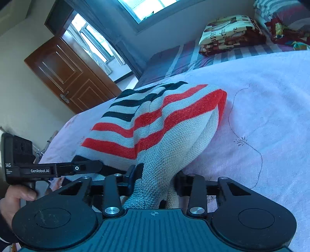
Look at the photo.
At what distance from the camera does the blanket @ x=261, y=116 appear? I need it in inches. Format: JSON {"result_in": 5.2}
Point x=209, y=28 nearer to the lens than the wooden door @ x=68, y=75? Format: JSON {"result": true}
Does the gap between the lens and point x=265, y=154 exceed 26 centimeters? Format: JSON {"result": false}
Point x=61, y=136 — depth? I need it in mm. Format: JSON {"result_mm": 654}
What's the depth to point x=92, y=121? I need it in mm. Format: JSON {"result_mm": 441}
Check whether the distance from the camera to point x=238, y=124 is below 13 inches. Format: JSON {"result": true}
